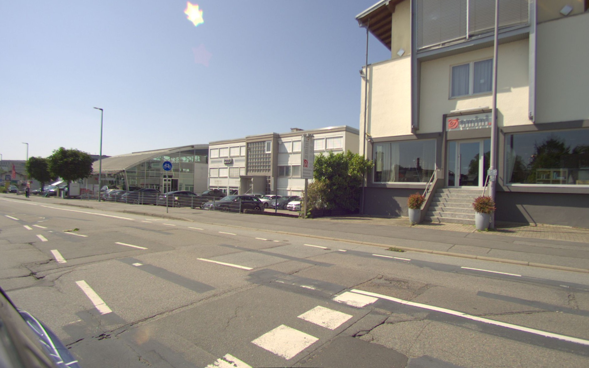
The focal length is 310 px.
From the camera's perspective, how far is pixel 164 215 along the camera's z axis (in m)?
17.6

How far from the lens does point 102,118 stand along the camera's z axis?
3123 cm

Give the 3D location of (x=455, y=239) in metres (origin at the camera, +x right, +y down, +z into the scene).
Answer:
(5.14, 1.70, 9.52)

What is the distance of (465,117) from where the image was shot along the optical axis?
1445cm

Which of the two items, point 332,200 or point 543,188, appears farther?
point 332,200

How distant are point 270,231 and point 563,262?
851 cm

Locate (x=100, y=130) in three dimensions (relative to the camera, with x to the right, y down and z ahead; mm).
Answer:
(-19176, -5141, 31046)

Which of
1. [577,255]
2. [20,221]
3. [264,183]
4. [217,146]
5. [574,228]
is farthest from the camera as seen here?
[217,146]

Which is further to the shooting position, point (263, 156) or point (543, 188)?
point (263, 156)

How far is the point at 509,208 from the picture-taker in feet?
44.0

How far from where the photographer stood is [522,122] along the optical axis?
13.1 m

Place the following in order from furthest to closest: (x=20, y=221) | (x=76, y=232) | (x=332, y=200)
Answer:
(x=332, y=200)
(x=20, y=221)
(x=76, y=232)

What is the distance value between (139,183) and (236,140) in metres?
40.8

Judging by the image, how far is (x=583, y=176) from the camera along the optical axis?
14372 millimetres

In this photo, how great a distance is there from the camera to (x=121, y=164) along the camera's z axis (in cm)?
5119

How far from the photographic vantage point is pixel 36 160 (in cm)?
4930

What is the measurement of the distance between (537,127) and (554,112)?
763 mm

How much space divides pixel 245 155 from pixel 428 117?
30139 mm

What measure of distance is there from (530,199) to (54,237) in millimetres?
17646

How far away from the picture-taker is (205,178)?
59.0 meters

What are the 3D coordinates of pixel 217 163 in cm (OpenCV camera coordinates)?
(-1140, -295, 4836)

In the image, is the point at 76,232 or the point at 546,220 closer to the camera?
the point at 76,232

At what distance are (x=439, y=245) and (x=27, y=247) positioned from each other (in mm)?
11102
